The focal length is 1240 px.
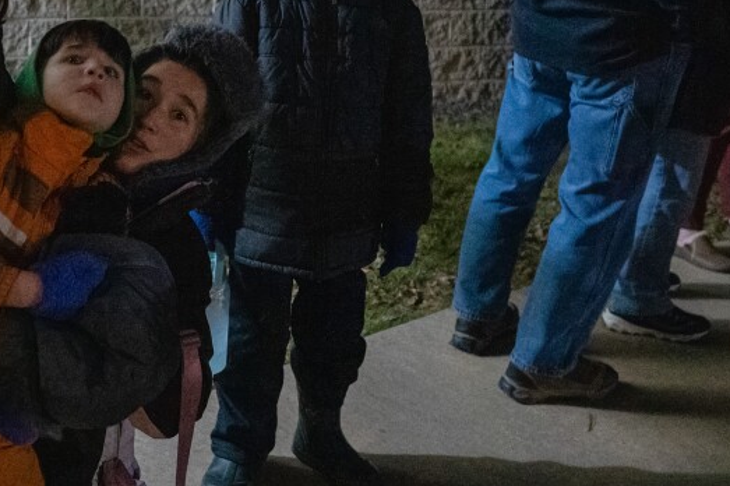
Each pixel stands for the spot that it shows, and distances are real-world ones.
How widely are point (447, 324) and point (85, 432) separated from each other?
241 cm

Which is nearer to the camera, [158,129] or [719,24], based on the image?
[158,129]

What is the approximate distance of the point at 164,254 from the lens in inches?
93.3

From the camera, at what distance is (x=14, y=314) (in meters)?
2.06

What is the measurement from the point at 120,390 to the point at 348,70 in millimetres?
1307

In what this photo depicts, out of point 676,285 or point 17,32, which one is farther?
point 17,32

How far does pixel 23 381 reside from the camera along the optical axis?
2.04m

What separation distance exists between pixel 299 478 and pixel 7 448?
1.47m

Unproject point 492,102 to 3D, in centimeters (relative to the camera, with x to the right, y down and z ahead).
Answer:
(80, -88, 780)

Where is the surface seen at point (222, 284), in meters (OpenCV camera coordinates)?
(-0.37, 0.11, 3.22)

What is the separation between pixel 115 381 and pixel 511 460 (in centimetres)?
190

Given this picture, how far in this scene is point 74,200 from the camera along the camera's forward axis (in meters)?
2.22

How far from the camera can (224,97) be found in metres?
2.40

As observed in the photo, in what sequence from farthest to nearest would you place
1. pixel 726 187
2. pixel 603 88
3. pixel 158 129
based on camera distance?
pixel 726 187 > pixel 603 88 > pixel 158 129

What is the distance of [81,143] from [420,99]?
139cm

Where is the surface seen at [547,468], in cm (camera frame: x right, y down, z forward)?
(54, 66, 371)

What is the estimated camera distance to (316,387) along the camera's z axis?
134 inches

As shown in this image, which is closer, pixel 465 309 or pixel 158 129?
pixel 158 129

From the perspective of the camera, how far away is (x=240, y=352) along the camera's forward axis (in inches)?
129

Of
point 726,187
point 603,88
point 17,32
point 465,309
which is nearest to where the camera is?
point 603,88

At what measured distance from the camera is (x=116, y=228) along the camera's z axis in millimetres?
2269

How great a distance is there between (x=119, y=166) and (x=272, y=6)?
36.7 inches

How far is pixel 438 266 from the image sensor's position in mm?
5381
